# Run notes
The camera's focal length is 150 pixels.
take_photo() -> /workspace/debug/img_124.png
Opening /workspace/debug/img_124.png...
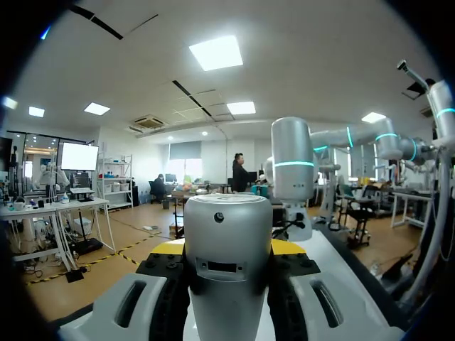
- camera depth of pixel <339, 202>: 2.35 m
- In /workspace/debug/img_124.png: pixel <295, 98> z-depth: 2.65 m
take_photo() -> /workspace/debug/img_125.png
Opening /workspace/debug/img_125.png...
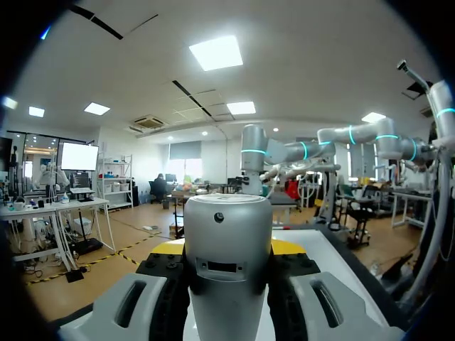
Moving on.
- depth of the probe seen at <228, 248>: 0.07 m
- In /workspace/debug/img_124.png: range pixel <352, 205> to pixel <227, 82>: 3.23 m
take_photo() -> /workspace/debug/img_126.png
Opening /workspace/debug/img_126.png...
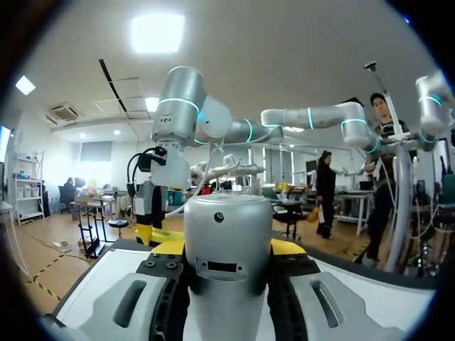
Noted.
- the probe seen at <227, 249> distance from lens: 0.07 m
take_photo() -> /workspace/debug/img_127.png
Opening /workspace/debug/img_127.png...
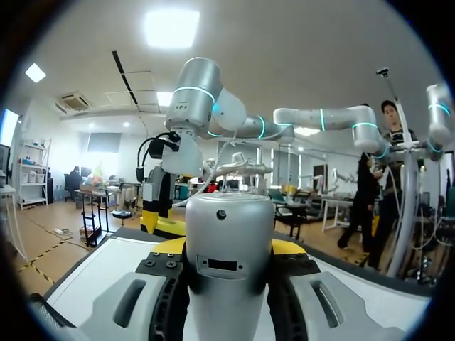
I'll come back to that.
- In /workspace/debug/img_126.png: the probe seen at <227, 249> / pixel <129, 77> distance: 2.75 m
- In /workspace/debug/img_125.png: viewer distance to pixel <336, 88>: 1.93 m
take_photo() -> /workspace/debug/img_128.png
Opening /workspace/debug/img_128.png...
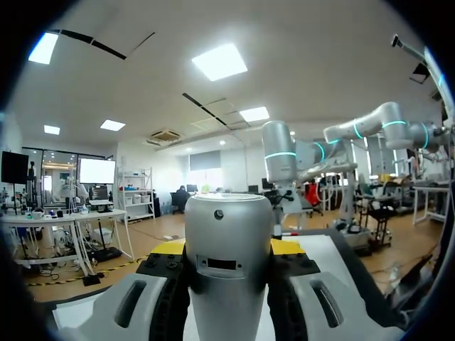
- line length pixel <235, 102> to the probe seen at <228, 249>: 3.08 m
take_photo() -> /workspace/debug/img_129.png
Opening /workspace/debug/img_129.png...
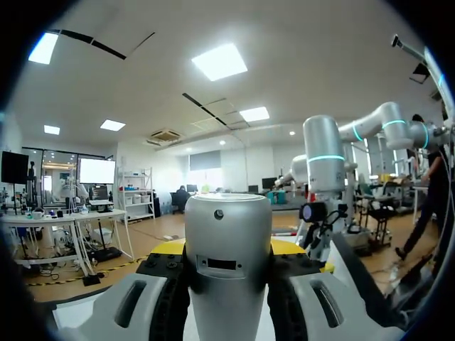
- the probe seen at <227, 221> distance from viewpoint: 0.07 m
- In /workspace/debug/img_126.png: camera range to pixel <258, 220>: 0.07 m
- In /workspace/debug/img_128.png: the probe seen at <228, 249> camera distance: 0.07 m
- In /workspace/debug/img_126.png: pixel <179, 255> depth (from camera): 0.08 m
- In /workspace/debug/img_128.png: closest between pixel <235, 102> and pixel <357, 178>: Pixel <235, 102>
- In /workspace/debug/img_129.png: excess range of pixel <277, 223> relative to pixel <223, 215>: 3.18 m
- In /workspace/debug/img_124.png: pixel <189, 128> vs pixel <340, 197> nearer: Pixel <340, 197>
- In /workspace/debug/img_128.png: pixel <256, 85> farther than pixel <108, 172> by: 0.54 m
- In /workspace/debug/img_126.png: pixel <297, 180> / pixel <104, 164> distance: 6.51 m
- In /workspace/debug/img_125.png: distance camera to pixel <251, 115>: 3.71 m
